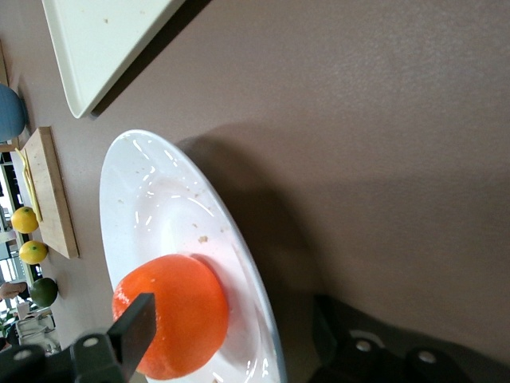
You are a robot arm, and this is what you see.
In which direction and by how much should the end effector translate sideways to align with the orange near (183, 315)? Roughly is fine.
Just about 3 cm to the left.

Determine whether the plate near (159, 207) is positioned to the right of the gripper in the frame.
no

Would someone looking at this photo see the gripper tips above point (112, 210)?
No.

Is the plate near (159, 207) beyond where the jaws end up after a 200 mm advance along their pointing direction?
no

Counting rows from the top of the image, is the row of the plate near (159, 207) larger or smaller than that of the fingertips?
The row number is smaller for the plate near (159, 207).

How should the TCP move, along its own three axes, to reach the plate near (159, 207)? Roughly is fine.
It's 6 cm to the left, 4 cm up and 8 cm forward in the gripper's frame.

